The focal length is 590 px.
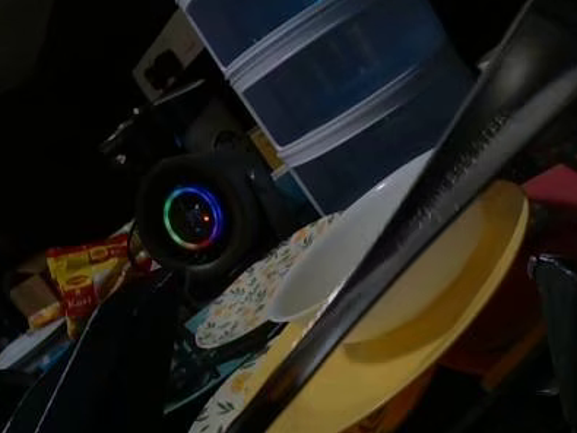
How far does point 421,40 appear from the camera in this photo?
55.7 centimetres

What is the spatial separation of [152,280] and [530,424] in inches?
7.75

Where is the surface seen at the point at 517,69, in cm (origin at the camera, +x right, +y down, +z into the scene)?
(3.4, -2.2, 8.3)

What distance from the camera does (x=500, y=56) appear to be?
0.283ft

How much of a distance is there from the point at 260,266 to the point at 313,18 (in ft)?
0.89

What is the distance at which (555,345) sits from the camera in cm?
10.0

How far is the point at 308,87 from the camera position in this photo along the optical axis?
0.54 meters

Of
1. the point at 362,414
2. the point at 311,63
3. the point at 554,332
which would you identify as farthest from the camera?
the point at 311,63

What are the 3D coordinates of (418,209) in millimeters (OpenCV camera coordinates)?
(21, -1, 93)

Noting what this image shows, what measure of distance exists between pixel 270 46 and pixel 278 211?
0.748 feet

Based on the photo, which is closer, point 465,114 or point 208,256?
point 465,114

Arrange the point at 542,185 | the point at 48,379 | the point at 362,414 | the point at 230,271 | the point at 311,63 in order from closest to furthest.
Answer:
the point at 48,379 < the point at 362,414 < the point at 542,185 < the point at 311,63 < the point at 230,271

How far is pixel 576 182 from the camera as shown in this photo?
0.36 m

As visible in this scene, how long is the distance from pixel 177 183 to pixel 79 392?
635 millimetres

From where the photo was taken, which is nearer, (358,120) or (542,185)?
(542,185)

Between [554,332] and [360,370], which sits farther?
[360,370]

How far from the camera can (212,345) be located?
54.3cm

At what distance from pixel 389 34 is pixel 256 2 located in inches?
5.03

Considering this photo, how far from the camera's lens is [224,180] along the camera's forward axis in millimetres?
670

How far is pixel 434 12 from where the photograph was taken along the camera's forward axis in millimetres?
583

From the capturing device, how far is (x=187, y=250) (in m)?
0.71

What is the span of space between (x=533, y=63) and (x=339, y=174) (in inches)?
19.43

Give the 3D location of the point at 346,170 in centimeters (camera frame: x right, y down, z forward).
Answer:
(5.7, -4.7, 56.8)
